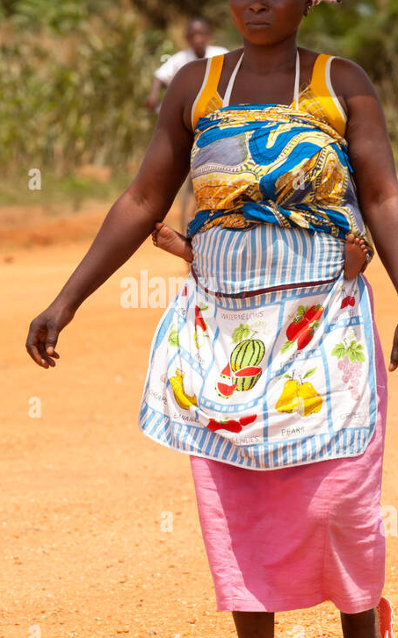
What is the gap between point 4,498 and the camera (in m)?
12.1

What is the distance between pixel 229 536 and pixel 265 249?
27.6 inches

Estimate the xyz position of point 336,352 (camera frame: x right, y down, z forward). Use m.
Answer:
(0.32, 0.08, 7.23)

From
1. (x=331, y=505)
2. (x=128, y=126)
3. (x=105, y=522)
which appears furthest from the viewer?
(x=128, y=126)

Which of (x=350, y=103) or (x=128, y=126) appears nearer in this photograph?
(x=350, y=103)

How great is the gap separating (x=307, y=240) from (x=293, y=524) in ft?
2.16

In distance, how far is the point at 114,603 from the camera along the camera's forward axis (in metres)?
9.88

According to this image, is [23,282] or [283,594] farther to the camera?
[23,282]

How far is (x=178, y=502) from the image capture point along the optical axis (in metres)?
12.2

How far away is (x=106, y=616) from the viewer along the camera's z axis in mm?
9634

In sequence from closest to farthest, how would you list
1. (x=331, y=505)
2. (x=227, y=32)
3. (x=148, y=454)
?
(x=331, y=505)
(x=148, y=454)
(x=227, y=32)

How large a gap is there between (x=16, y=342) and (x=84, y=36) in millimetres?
20888

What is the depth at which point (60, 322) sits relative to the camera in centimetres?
752

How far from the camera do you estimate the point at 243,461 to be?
720 centimetres

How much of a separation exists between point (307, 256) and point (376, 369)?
1.29ft

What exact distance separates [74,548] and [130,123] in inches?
988

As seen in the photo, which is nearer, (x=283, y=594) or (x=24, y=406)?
(x=283, y=594)

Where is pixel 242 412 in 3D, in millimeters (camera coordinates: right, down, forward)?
(98, 213, 7149)

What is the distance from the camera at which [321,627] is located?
9.40m

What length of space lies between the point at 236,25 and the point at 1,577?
344 centimetres

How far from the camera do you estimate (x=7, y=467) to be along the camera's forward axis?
13.1 metres

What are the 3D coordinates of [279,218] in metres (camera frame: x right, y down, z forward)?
(0.18, -0.23, 7.14)

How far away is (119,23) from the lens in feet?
120
